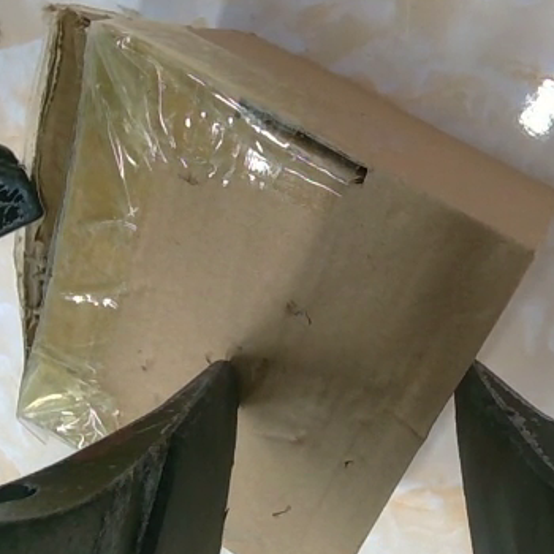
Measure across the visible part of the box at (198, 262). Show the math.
Real size: about 11.0 cm
Endpoints: (34, 168), (444, 404)
Apparent size = sqrt((444 - 34)^2 + (404 - 168)^2) = 473 px
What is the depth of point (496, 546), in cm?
10.7
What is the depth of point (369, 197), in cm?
12.0
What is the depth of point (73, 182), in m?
0.143
